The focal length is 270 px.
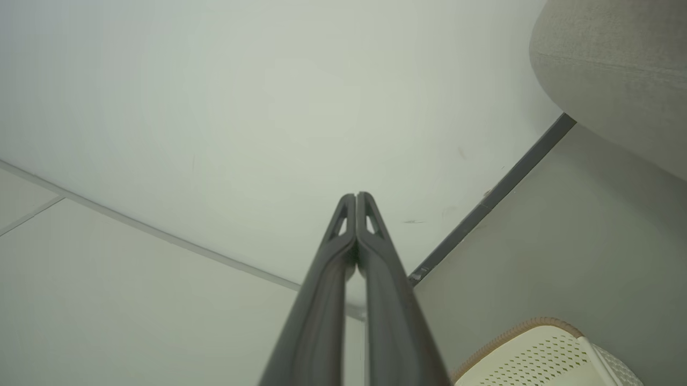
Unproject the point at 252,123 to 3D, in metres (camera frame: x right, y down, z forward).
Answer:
(-0.246, -0.242, 0.703)

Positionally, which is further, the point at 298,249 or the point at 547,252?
the point at 298,249

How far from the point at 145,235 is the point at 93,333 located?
0.410m

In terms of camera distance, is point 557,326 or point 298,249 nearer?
point 557,326

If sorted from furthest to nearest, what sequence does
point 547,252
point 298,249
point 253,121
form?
1. point 298,249
2. point 253,121
3. point 547,252

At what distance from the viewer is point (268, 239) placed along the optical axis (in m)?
0.942

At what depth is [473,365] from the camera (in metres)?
0.485

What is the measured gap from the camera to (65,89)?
66.3 centimetres

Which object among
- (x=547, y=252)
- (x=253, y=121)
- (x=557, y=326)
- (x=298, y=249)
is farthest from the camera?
(x=298, y=249)

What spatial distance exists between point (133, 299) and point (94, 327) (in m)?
0.164

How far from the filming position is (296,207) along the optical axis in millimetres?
853

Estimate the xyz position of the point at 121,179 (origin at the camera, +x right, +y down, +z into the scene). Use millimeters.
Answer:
(-711, -109, 826)

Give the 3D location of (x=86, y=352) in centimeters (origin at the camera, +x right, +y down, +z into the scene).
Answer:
(-62.2, 33.2, 60.6)

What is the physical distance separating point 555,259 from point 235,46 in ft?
2.764

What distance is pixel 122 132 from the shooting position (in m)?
0.733

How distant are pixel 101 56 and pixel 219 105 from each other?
0.987ft

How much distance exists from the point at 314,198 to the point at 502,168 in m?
0.553

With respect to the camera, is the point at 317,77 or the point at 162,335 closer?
the point at 317,77

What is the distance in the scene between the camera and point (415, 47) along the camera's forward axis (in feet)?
1.930

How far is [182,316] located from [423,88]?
97.8 centimetres

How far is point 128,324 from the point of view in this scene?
0.761 meters

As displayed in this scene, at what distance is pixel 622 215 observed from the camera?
0.471m

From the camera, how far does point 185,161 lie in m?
0.781
